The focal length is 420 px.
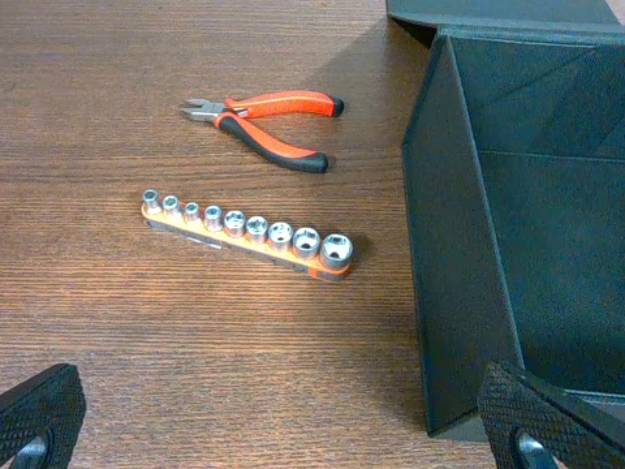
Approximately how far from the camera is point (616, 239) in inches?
10.14

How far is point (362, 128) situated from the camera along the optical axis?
29.9 cm

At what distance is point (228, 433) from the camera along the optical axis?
18.5cm

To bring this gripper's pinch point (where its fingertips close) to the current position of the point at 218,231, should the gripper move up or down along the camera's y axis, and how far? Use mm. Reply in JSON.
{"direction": "up", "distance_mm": 36}

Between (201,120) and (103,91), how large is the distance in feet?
0.28

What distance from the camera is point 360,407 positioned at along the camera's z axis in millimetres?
196

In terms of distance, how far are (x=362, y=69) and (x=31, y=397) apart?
32.2cm

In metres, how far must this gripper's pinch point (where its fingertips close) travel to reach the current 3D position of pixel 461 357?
0.10

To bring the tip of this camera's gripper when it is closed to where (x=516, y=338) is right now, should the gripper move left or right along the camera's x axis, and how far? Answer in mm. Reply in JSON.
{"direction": "right", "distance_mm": 70}

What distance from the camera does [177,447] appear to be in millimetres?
180

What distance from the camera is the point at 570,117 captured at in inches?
10.44

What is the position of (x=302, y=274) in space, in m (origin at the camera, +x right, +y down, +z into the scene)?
(-0.006, 0.022, 0.232)

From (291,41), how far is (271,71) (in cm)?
4.4

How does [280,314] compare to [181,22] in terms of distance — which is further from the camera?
[181,22]

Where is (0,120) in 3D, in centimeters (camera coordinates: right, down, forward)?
(-22.1, -8.1, 28.3)

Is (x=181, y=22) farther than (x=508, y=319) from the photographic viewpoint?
Yes

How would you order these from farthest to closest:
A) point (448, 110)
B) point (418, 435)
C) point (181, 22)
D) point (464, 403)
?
point (181, 22) > point (448, 110) > point (418, 435) > point (464, 403)

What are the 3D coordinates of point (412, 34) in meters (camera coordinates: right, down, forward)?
(0.085, -0.172, 0.368)

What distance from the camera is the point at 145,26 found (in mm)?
356

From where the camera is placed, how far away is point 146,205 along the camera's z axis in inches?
9.17

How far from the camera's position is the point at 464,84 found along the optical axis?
24.9cm

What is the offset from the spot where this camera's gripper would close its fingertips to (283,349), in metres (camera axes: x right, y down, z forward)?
(-0.008, 0.023, 0.113)

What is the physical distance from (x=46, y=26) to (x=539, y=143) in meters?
0.40

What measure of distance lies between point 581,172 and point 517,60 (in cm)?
9.6

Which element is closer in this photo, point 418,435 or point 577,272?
point 418,435

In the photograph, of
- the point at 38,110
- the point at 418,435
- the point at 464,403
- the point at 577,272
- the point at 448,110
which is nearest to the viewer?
the point at 464,403

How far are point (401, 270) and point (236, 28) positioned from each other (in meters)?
0.26
